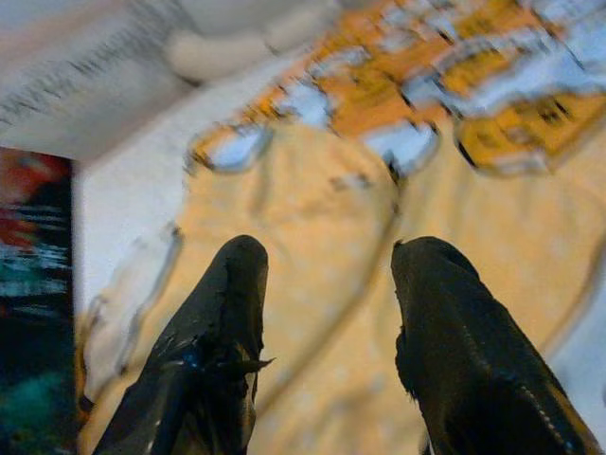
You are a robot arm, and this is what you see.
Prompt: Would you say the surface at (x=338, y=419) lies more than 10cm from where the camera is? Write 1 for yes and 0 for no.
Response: 1

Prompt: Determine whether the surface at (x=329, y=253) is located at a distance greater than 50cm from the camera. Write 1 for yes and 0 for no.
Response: 0

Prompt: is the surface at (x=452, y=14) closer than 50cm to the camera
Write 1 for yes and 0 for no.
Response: 0

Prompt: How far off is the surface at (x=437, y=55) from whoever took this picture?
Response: ~58.3cm

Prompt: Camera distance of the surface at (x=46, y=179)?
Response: ~24.5cm

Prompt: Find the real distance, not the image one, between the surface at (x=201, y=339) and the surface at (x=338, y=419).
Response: ~18.4cm

